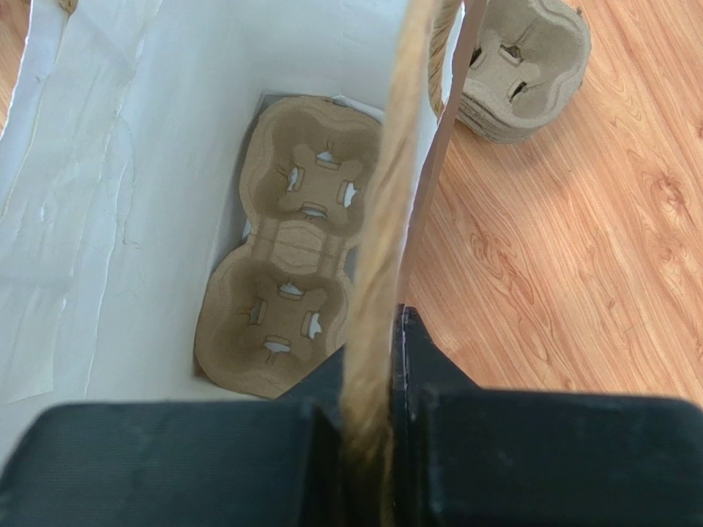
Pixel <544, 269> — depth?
0.410 metres.

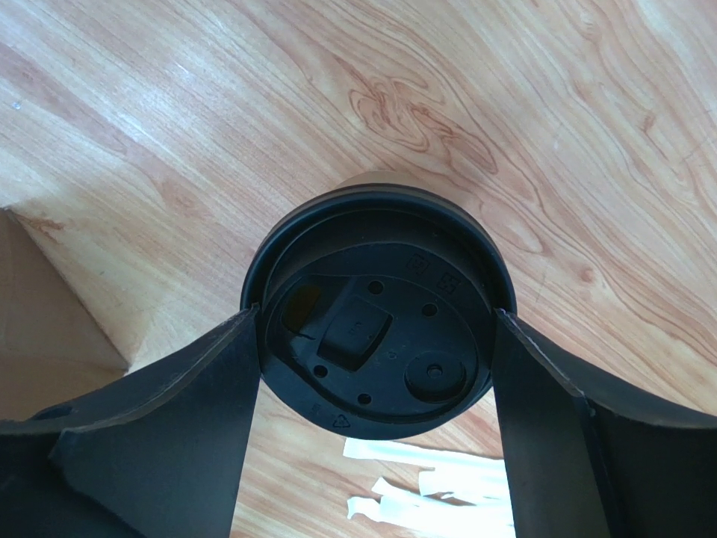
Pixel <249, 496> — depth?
0.331 metres.

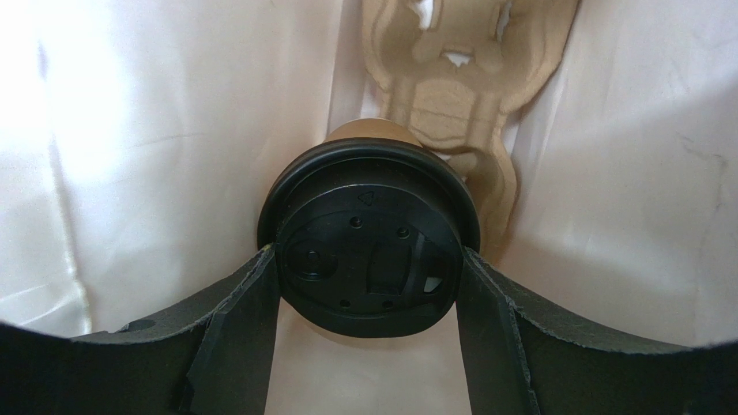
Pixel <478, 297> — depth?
0.110 metres.

